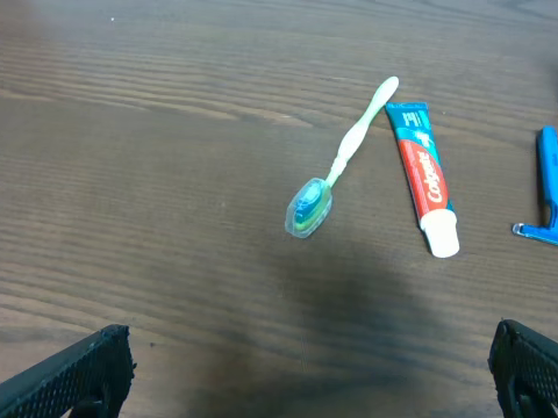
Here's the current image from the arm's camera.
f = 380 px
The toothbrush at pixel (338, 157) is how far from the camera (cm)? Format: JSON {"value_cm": 28}
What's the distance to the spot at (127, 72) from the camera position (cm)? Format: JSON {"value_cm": 35}
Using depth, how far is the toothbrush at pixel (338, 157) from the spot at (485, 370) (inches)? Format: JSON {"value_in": 6}
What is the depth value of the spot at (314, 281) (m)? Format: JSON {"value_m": 0.22}
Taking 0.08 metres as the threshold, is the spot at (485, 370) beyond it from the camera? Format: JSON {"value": true}
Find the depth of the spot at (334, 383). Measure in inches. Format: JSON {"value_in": 7}
